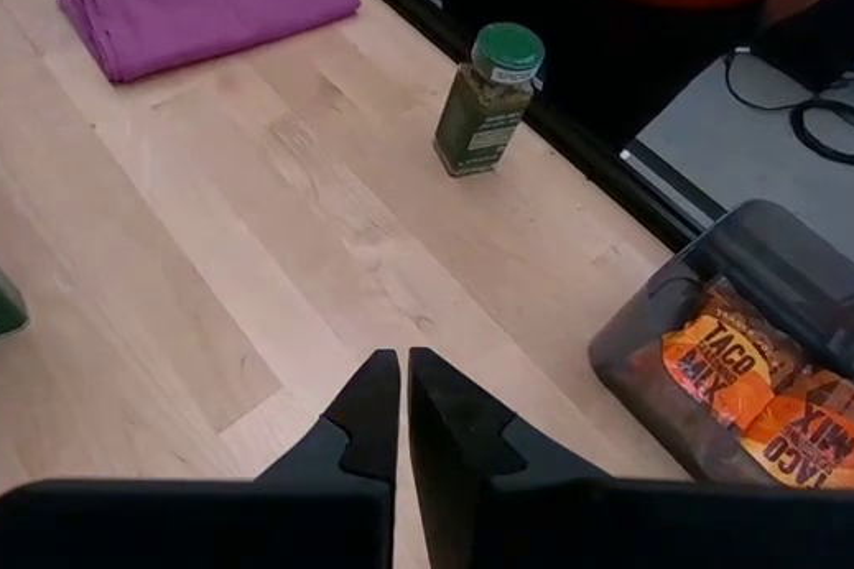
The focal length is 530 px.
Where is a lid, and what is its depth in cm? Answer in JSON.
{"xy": [507, 51], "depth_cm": 33.4}
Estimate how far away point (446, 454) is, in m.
0.072
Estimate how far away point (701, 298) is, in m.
0.356
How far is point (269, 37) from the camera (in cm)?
46.9
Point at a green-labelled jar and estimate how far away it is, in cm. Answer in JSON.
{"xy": [489, 94], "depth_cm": 35.1}
